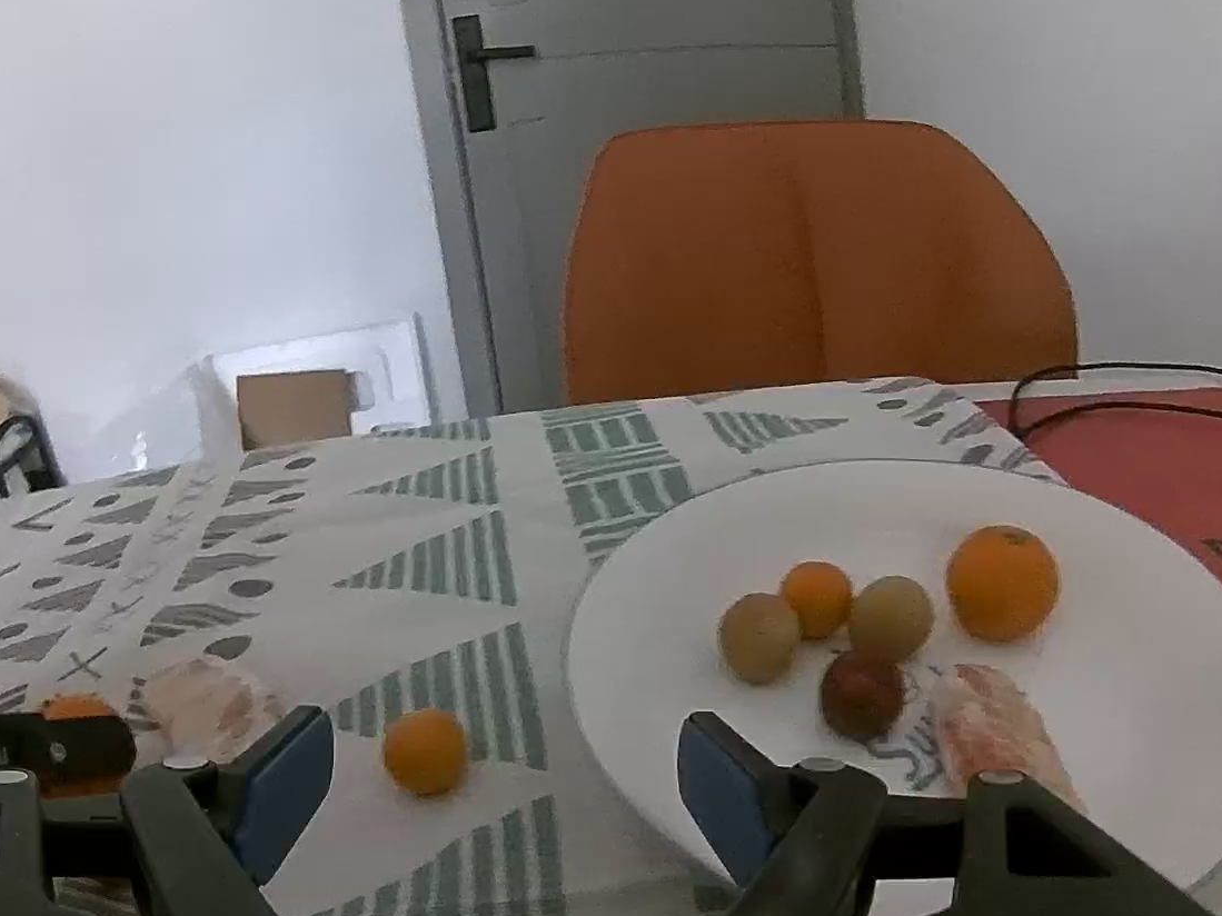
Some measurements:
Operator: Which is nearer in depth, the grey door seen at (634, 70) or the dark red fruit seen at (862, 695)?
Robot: the dark red fruit
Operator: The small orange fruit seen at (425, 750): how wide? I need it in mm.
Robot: 25 millimeters
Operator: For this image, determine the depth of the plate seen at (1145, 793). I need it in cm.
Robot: 15.7 centimeters
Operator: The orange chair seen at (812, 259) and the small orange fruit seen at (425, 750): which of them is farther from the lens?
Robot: the orange chair
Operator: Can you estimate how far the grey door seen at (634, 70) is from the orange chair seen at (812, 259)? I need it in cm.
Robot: 97.5 centimeters
